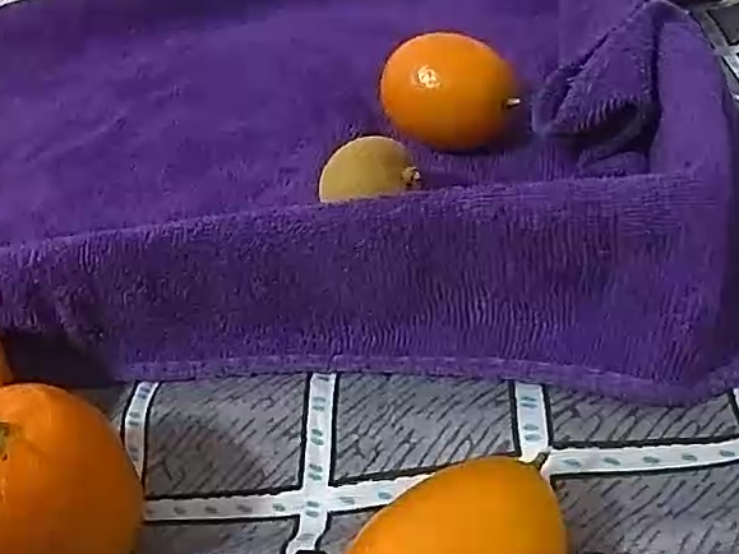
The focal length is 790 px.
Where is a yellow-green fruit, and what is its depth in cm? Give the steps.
Pixel: (368, 167)
Edge pixels: (320, 172), (410, 160)
Apparent span = √((410 - 320)² + (172 - 160)²) = 91 px
Real span ≈ 2.2 cm
Distance from the camera = focal length × real span / apparent span = 790 × 2.2 / 91 = 19.1 cm
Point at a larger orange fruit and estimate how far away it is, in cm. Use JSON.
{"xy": [27, 485], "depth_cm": 11.6}
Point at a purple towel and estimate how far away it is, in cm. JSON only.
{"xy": [126, 139], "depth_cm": 24.3}
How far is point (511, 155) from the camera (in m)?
0.200
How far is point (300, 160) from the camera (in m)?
0.216
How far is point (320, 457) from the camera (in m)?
0.151
